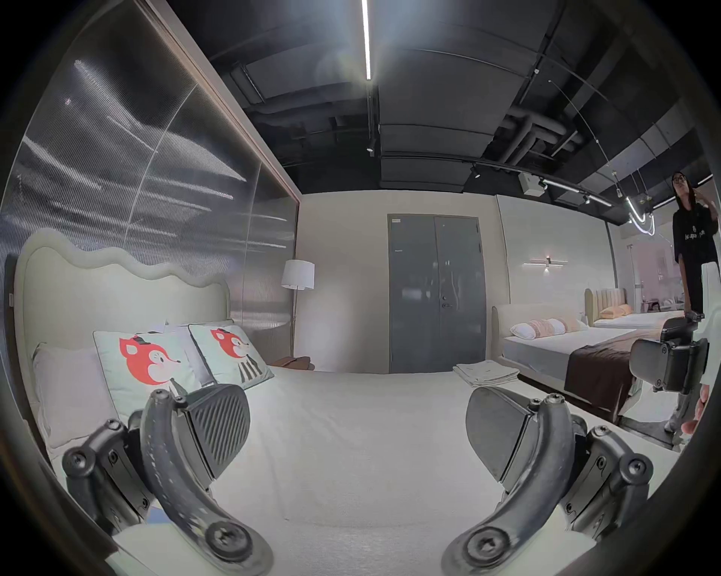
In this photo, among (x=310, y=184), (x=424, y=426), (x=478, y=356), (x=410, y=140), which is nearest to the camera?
(x=424, y=426)

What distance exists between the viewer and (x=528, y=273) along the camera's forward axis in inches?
107.93

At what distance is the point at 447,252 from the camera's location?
2.917 m

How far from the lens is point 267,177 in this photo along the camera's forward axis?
7.100 ft

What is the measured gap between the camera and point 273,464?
1.307 ft

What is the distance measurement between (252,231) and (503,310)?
3304 mm

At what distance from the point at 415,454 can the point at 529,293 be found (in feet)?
11.120

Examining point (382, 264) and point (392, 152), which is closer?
point (392, 152)

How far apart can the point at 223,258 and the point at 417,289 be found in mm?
2373

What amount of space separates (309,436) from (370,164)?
3.644 m

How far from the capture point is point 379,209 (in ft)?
10.052

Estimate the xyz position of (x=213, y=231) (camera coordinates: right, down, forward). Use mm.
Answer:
(-1139, -434, 1360)

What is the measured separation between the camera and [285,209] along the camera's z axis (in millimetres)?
2734

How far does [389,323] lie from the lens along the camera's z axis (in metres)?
2.868

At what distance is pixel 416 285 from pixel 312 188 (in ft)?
7.442

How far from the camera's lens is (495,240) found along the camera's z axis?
9.407ft

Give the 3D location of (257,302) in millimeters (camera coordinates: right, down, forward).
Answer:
(-1063, 157, 2034)

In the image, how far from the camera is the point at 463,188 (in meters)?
3.011

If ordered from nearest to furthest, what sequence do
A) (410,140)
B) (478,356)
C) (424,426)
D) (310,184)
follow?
(424,426) < (410,140) < (478,356) < (310,184)

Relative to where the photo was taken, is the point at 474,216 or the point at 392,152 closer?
the point at 392,152

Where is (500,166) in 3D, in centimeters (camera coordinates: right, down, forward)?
(187.0, -162.8, 216.9)

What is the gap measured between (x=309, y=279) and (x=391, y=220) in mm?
1539
